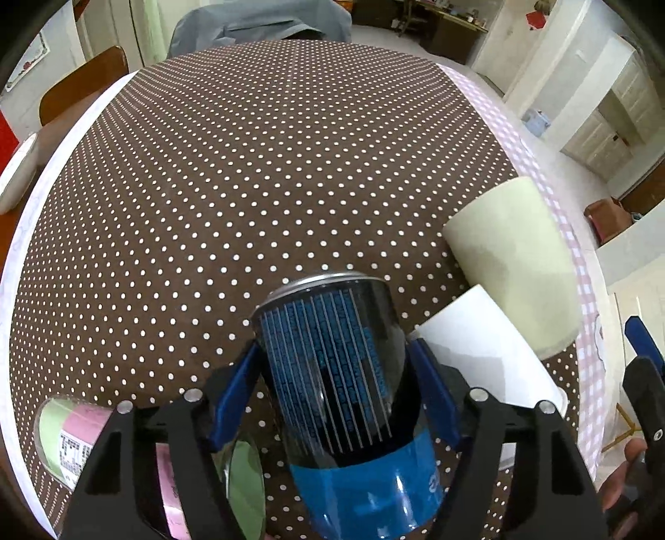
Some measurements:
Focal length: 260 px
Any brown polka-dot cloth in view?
Yes.
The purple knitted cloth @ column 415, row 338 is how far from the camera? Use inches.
I don't see the purple knitted cloth anywhere in the frame.
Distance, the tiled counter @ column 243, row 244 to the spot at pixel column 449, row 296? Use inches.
I'd need a view that shows the tiled counter, and this one doesn't.
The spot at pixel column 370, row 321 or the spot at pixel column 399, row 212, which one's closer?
The spot at pixel column 370, row 321 sits closer.
